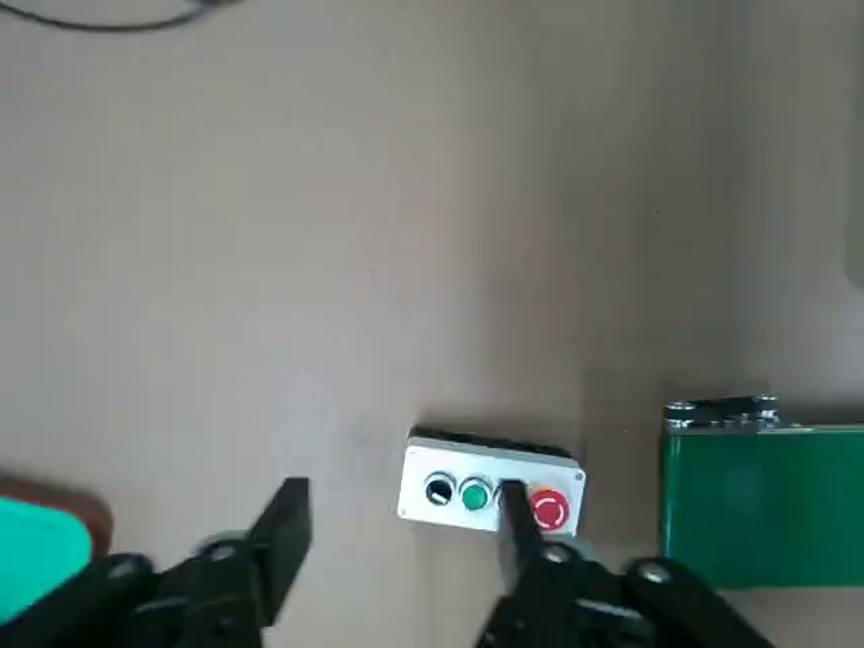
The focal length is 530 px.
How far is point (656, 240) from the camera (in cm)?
53.3
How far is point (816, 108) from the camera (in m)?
0.52
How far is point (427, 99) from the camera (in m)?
0.52
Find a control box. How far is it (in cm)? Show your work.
Position in the image: (454, 473)
Edges: (402, 471), (581, 497)
Apparent size = √((581 - 402)² + (497 - 471)²) = 181 px
Actual size ≈ 16.8 cm
Depth = focal length × actual size / apparent size = 530 × 16.8 / 181 = 49.2 cm
